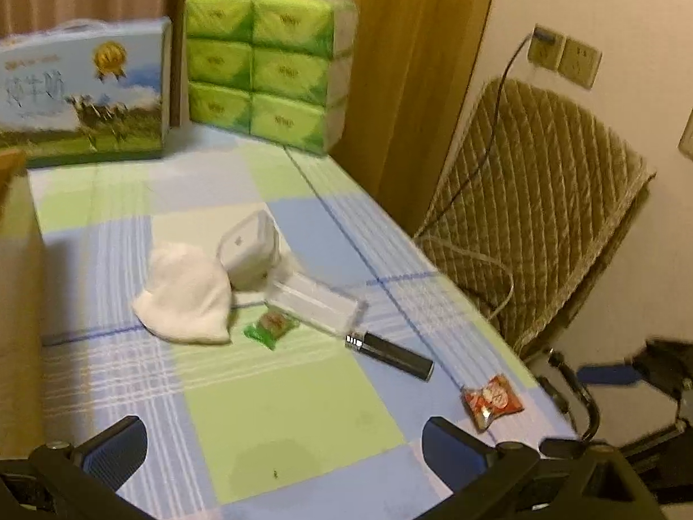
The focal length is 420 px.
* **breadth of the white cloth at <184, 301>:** 0.078 m
